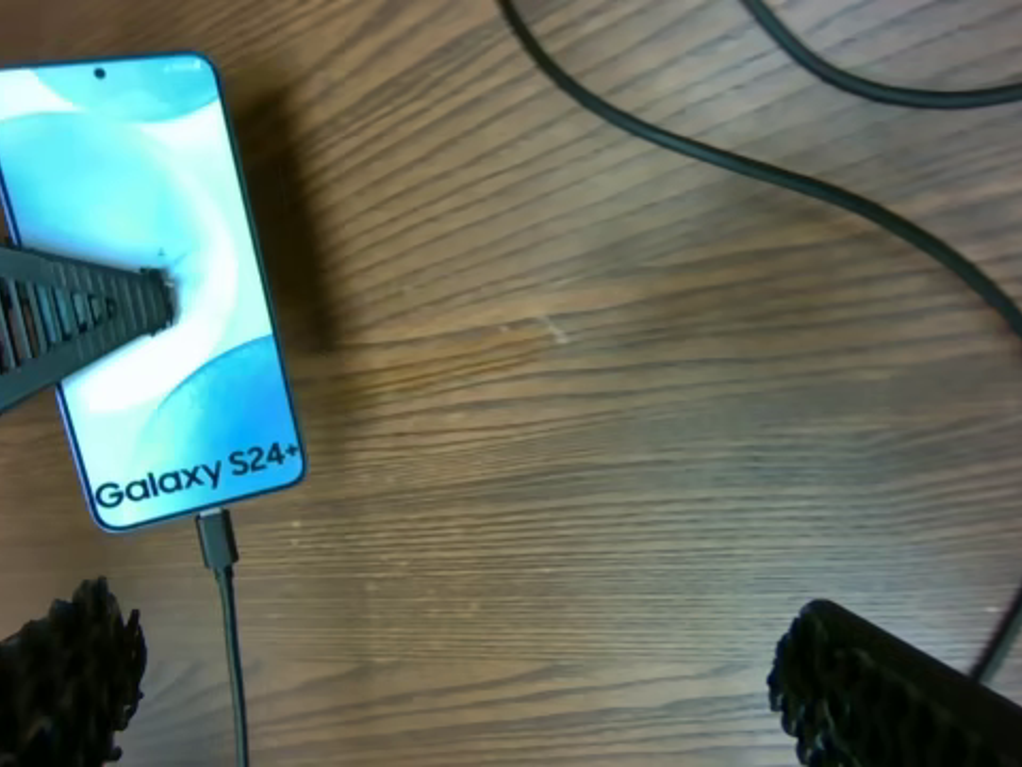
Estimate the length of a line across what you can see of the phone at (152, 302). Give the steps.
Real size ~ 15.3 cm
Opposite edges: (89, 60), (206, 505)
Apparent size = sqrt((206 - 89)**2 + (505 - 60)**2) = 460 px
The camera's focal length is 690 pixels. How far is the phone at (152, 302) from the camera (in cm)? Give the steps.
Depth = focal length * real size / apparent size = 690 * 15.3 / 460 = 22.9 cm
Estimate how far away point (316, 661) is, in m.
0.365
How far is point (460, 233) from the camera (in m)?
0.270
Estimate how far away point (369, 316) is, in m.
0.296
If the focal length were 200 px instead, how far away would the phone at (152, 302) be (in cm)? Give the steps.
Depth = focal length * real size / apparent size = 200 * 15.3 / 460 = 6.7 cm
